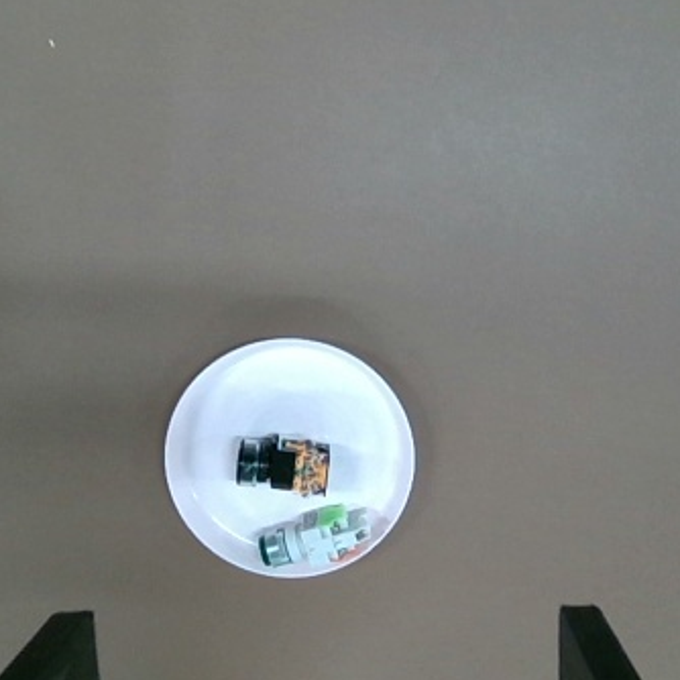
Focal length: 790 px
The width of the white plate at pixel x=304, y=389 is 0.184 m.
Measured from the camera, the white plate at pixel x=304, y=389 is 0.588 m away.
